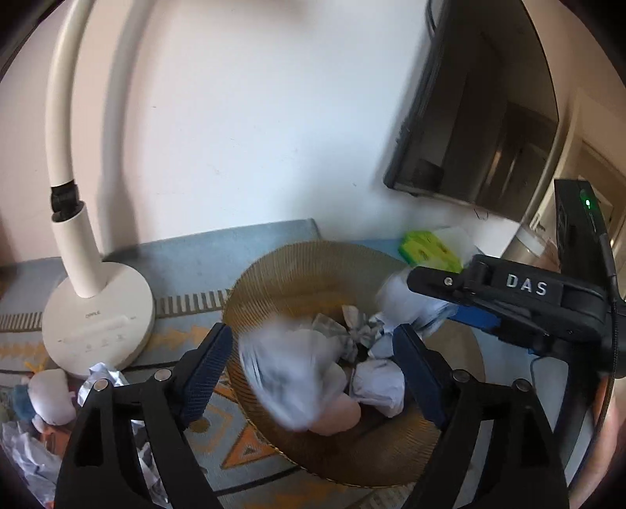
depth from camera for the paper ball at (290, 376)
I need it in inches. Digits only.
6.1
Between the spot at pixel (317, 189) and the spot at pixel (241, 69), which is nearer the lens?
spot at pixel (241, 69)
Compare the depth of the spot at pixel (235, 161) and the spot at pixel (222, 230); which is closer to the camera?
spot at pixel (235, 161)
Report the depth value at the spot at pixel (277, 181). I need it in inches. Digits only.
12.3
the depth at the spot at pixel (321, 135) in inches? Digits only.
11.6
